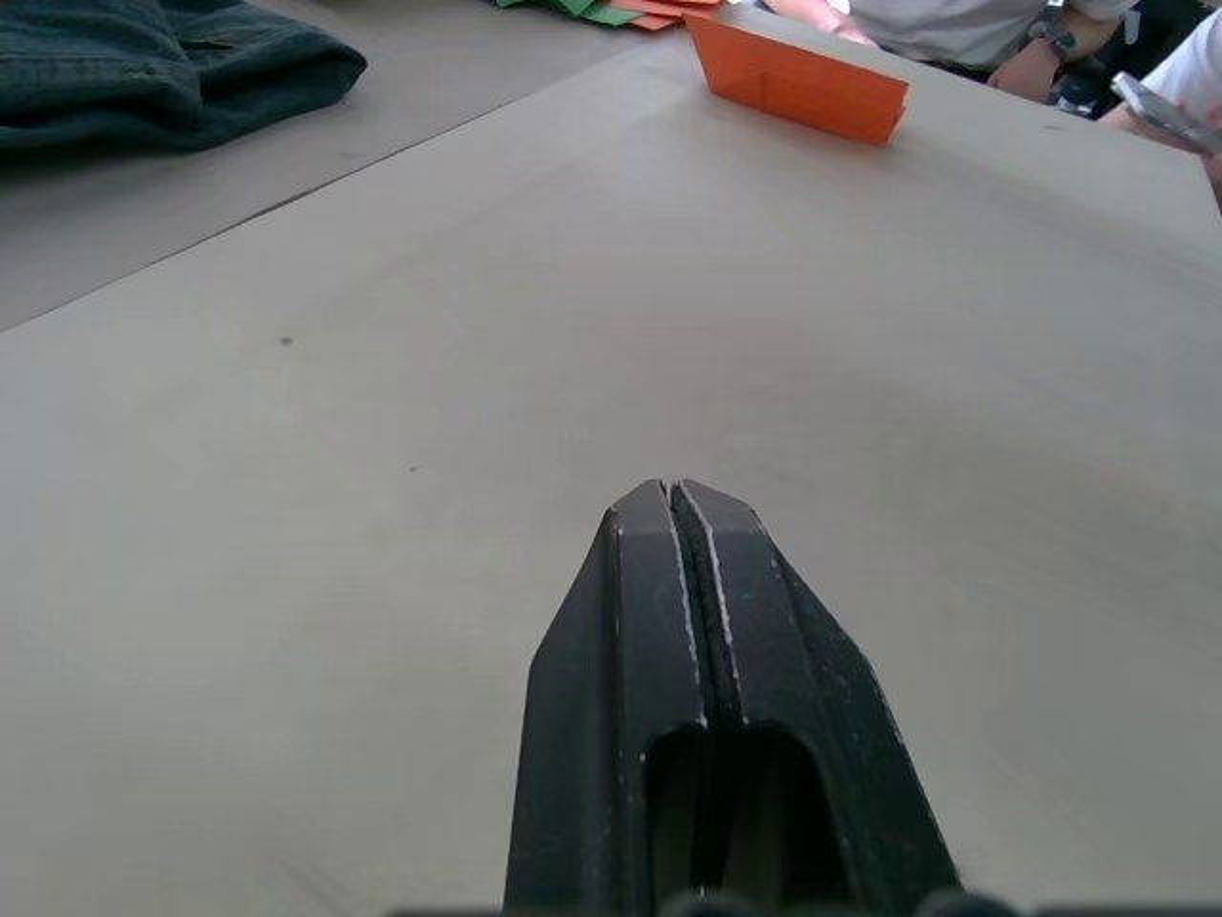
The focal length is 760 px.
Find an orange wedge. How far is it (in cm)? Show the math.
Location: (793, 83)
Edges: (698, 52), (900, 117)
Size in pixels = sqrt((900 - 698)^2 + (117 - 52)^2) = 212 px
Actual size ≈ 12.9 cm
Depth = focal length * actual size / size in pixels = 760 * 12.9 / 212 = 46.2 cm
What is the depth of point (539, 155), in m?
0.372
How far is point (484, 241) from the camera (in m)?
0.302
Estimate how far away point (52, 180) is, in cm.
29.1
